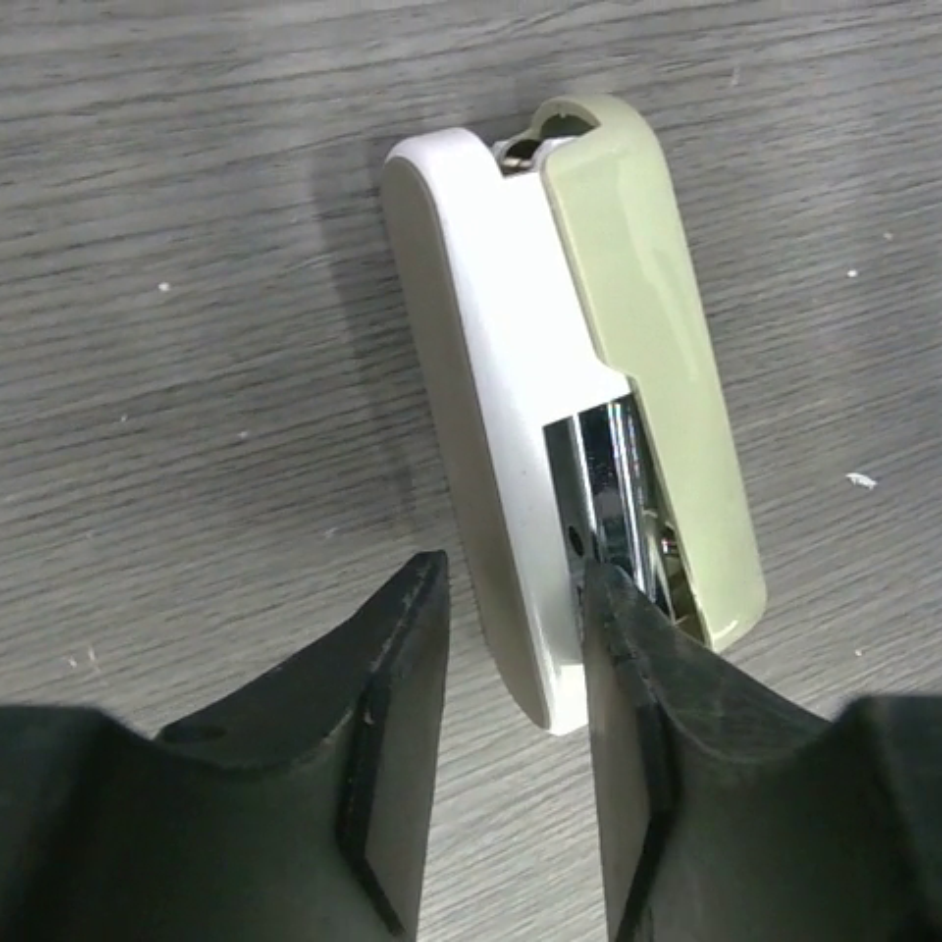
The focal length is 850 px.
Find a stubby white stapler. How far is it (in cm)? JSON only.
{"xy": [534, 220], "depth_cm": 11.8}
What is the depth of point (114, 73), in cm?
11.5
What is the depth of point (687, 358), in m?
0.13
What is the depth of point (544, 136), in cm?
12.6
